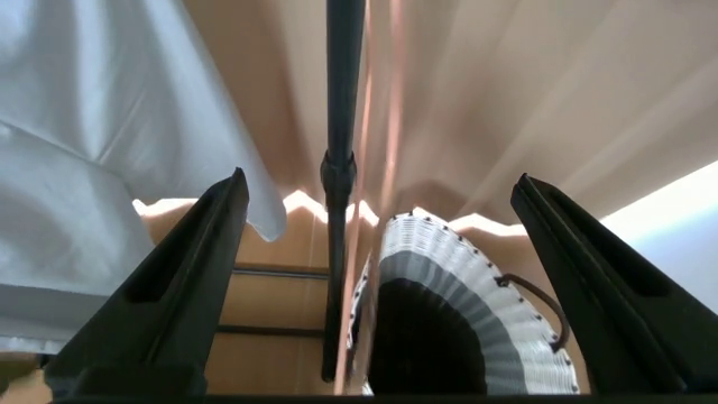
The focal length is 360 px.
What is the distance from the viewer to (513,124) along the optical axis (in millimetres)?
697

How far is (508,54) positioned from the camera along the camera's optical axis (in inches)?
21.44

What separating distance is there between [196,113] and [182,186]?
0.616 feet

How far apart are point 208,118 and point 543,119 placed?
573 mm

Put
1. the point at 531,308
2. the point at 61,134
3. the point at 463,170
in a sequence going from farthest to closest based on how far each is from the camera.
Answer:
1. the point at 463,170
2. the point at 531,308
3. the point at 61,134

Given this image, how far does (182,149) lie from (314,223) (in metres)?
0.65

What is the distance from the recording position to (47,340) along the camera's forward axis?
19.95 inches

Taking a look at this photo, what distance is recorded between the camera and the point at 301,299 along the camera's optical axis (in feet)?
3.56

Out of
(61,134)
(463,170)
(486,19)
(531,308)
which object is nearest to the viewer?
(61,134)

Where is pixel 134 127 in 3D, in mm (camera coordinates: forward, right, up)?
(438, -268, 91)

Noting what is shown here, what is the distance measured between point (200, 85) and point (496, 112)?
0.51 metres

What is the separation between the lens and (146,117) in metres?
0.44

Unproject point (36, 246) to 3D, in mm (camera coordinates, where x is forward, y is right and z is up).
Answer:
(424, -375, -52)

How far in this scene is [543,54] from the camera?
1.738ft

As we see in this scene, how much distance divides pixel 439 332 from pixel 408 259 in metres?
0.26

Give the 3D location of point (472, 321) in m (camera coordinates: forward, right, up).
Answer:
(0.915, 0.294, -0.300)

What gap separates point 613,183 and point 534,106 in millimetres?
329

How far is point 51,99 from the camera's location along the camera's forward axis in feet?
1.11

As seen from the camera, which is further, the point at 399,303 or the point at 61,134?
the point at 399,303

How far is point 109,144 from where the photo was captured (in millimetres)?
428

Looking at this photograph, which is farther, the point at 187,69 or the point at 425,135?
the point at 425,135

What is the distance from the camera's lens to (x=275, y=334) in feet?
3.40

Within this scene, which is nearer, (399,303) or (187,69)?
(187,69)
